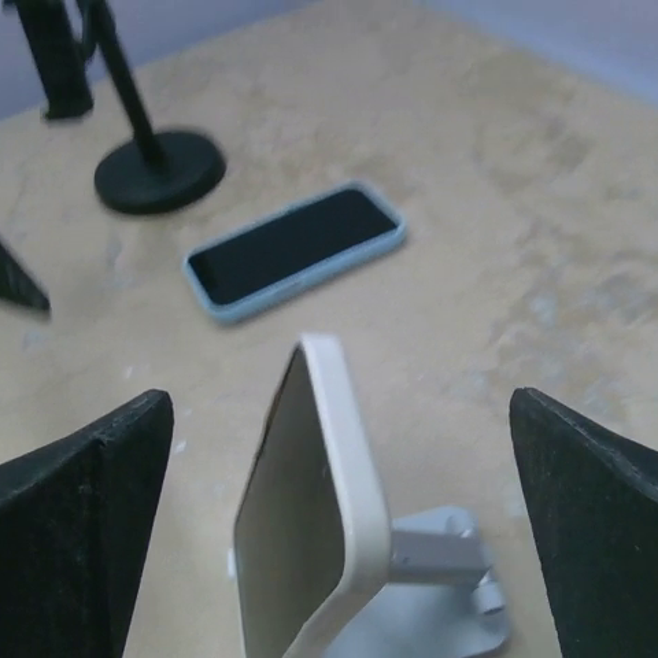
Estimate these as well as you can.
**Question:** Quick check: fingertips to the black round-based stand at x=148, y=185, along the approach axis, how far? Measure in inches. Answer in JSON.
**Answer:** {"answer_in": 12.4}

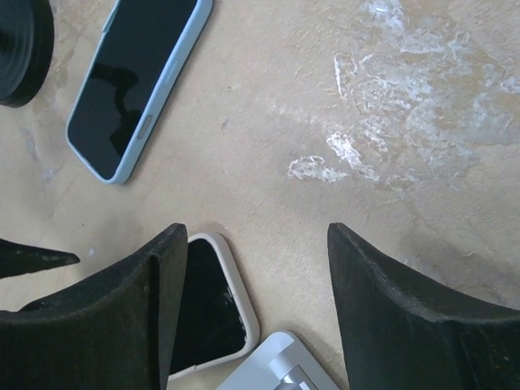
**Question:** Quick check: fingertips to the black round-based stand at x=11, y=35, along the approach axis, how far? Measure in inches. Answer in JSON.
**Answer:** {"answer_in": 9.2}

